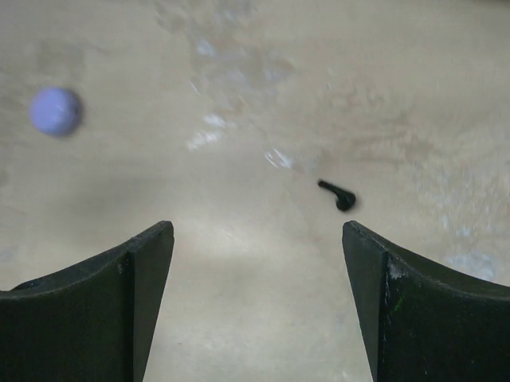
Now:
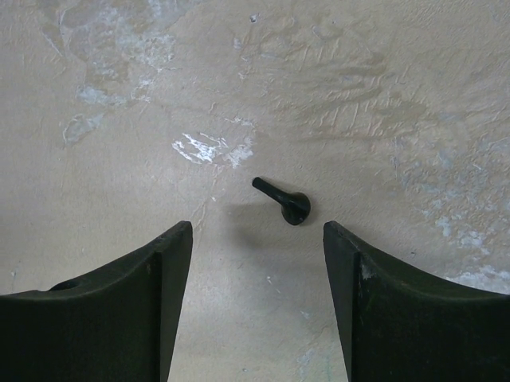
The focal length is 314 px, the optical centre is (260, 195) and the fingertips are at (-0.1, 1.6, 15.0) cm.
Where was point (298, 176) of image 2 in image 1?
[348, 181]
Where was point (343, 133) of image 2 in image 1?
[380, 157]
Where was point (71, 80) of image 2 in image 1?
[202, 110]
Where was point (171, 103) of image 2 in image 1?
[268, 130]
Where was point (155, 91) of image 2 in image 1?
[259, 121]
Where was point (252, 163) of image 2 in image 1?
[318, 171]
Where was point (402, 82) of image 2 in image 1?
[418, 129]
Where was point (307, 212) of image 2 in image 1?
[352, 204]
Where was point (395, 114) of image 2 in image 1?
[413, 148]
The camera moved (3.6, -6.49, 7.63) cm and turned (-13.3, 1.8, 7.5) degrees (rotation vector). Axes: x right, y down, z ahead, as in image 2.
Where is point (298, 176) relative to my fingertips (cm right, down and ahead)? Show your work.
Match in image 1: (348, 181)
Lens distortion: small
Corrected for the turn = (348, 181) rotated by (13.3, -1.8, -7.5) degrees = (333, 95)
Disparity in y = 95 − 176 = -81 px
Pixels from centre = 95 − 195 = -100 px
Depth = (focal length × move down − pixels from centre × move ahead) / disparity = (314 × (-6.49) − (-100) × 7.63) / (-81) = (-2037.86 − (-763)) / (-81) = -1274.86 / (-81) = 15.7 cm
Right of the camera = (x − centre x) × depth / focal length = (298 − 260) × 15.7 / 314 = 1.9 cm
Down from the camera = (y − centre y) × depth / focal length = (176 − 195) × 15.7 / 314 = -1.0 cm
From the fingertips = (right, down, depth) − fingertips = (1.9, -1.0, 15.7) − (-0.1, 1.6, 15.0) = (2.0, -2.6, 0.7) cm
Is that point where the fingertips would close? no
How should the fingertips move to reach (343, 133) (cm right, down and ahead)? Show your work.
Match in image 1: (380, 157)
Lens distortion: small
Corrected for the turn = (380, 157) rotated by (13.3, -1.8, -7.5) degrees = (365, 65)
Disparity in y = 65 − 133 = -68 px
Pixels from centre = 65 − 195 = -130 px
Depth = (focal length × move down − pixels from centre × move ahead) / disparity = (314 × (-6.49) − (-130) × 7.63) / (-68) = (-2037.86 − (-991.9)) / (-68) = -1045.96 / (-68) = 15.4 cm
Right of the camera = (x − centre x) × depth / focal length = (343 − 260) × 15.4 / 314 = 4.1 cm
Down from the camera = (y − centre y) × depth / focal length = (133 − 195) × 15.4 / 314 = -3.0 cm
From the fingertips = (right, down, depth) − fingertips = (4.1, -3.0, 15.4) − (-0.1, 1.6, 15.0) = (4.2, -4.6, 0.4) cm
Is that point where the fingertips would close? no
